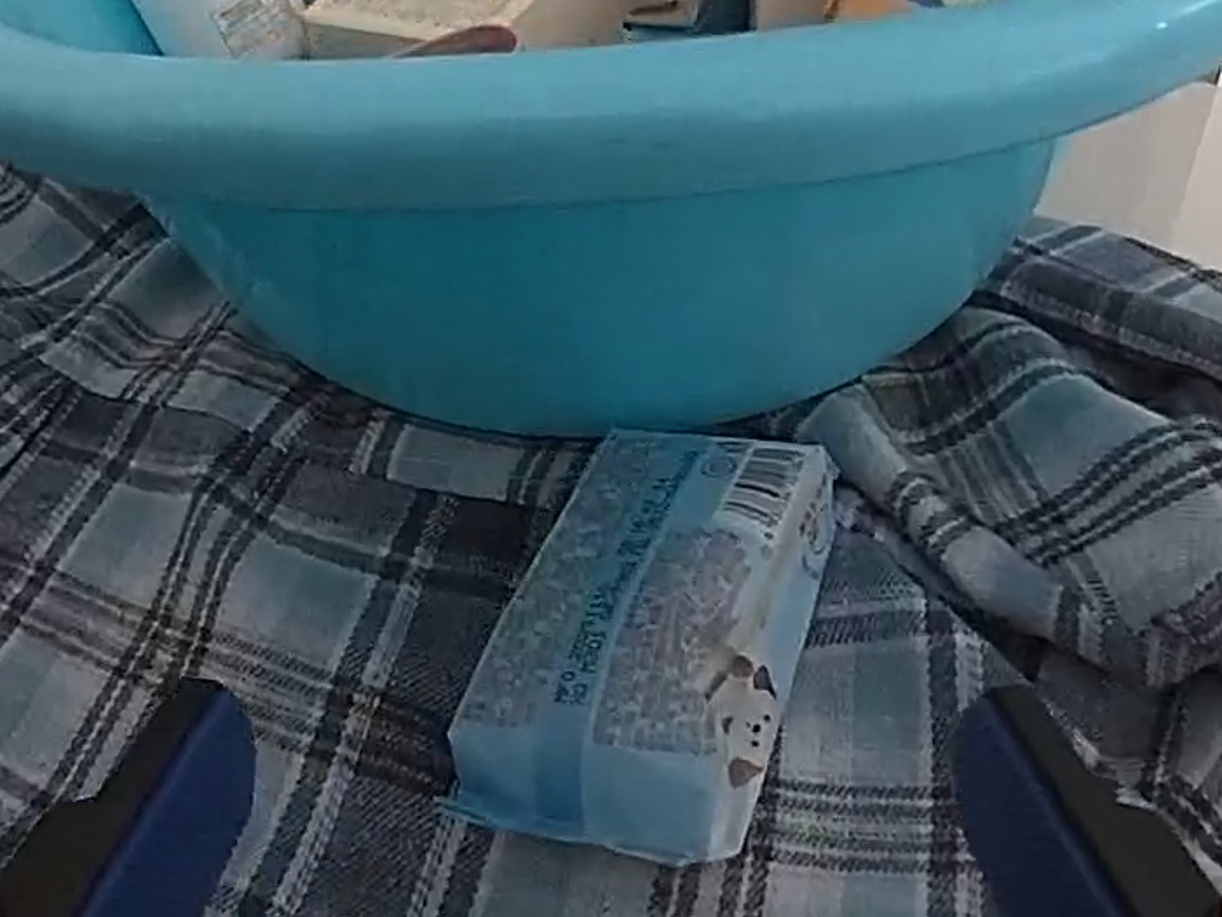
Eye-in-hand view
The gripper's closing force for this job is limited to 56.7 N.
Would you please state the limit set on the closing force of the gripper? The closing force of the gripper is limited to 56.7 N.
Verify: width of the light-blue tissue pack at x=654, y=637 > 10 centimeters? (Y/N) N
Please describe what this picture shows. A light-blue packet with printed text lies on plaid fabric between two dark blue gripper fingers, in front of a turquoise basin containing various items.
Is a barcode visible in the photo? Yes, a barcode is visible.
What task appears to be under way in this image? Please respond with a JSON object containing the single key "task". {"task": "picking up the light-blue packet, possibly to place it in the turquoise basin"}
